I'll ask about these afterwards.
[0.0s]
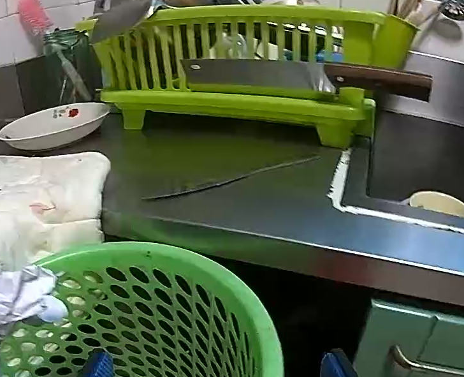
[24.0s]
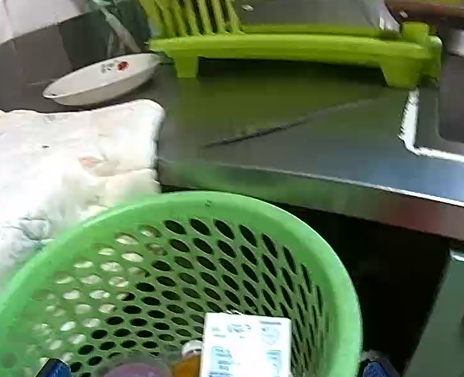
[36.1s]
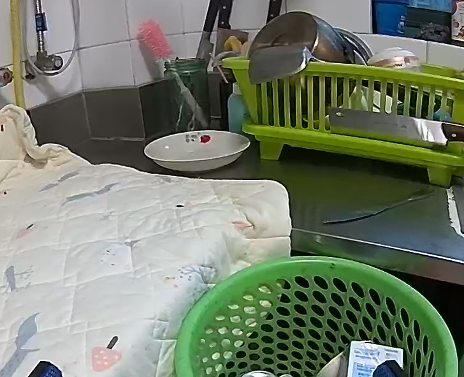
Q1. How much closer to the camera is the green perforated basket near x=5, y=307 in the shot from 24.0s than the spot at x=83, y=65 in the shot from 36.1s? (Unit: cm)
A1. 61.3cm

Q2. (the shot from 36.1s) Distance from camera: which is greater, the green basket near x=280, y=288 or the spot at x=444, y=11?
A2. The spot at x=444, y=11

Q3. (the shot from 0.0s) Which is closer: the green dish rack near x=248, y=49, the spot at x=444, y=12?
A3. The green dish rack near x=248, y=49

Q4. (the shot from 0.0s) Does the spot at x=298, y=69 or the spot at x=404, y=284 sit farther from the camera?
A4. The spot at x=298, y=69

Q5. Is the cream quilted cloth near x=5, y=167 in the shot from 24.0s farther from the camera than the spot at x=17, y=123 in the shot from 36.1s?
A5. Nope

